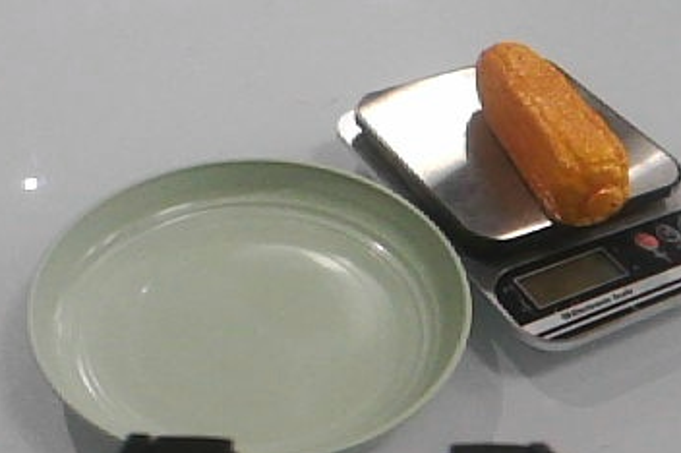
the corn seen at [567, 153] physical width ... 0.04 meters
